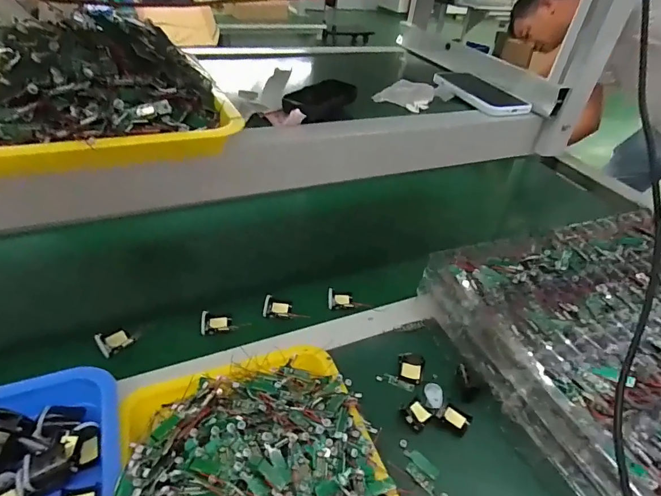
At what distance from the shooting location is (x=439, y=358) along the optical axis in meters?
0.601

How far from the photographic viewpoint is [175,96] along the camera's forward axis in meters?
0.401

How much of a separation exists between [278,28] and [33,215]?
220.5cm

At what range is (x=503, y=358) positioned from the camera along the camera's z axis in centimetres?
53.8

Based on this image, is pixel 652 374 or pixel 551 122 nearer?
pixel 652 374

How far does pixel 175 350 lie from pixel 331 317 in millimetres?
234

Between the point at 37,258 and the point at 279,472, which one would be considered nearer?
the point at 279,472

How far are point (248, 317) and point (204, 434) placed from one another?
223mm

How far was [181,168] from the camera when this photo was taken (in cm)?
104.4

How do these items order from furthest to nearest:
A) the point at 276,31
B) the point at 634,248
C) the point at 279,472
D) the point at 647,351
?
the point at 276,31, the point at 634,248, the point at 647,351, the point at 279,472

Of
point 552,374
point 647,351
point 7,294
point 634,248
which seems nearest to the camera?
point 552,374

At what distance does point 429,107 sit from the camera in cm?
59.0

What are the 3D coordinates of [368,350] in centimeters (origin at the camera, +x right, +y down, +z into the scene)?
(5.6, 14.8, 60.6)

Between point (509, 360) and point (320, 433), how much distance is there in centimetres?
26.1

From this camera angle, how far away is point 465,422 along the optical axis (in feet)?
1.735

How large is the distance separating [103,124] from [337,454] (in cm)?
38.4

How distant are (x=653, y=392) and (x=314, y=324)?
433 mm

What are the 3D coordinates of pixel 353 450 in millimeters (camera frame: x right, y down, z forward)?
(24, 211, 436)

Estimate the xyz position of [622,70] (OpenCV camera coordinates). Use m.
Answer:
(0.928, -0.562, 1.325)

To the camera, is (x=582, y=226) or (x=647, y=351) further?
(x=582, y=226)

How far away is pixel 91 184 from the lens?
34.97 inches

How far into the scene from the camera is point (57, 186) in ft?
2.667

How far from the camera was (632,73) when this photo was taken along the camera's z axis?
1.304 m
